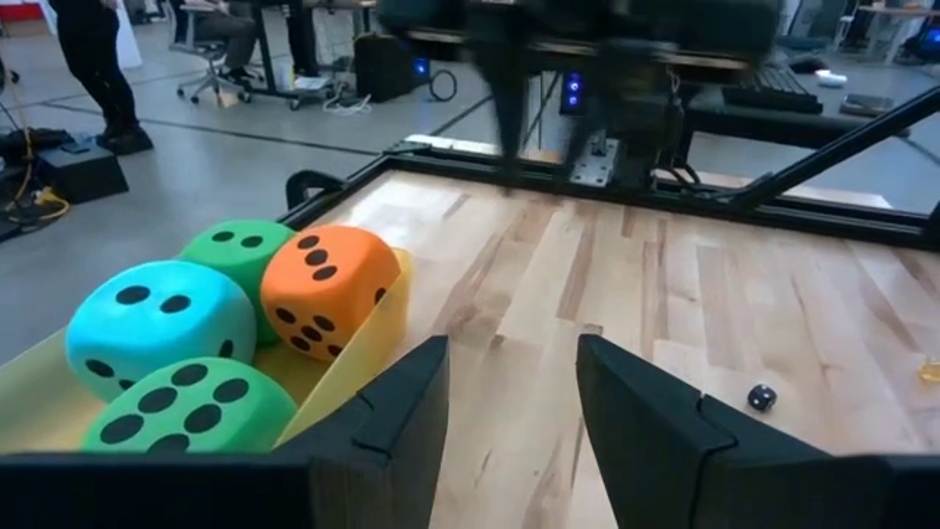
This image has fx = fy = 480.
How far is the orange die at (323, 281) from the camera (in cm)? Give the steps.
True size: about 10.2 cm
Endpoints: (282, 337), (364, 229)
Apparent size = sqrt((364 - 282)^2 + (337 - 229)^2) = 136 px
Distance = focal length * true size / apparent size = 480 * 10.2 / 136 = 36.0 cm
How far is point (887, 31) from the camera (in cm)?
468.7
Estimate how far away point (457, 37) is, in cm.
23.6
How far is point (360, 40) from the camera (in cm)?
432.8
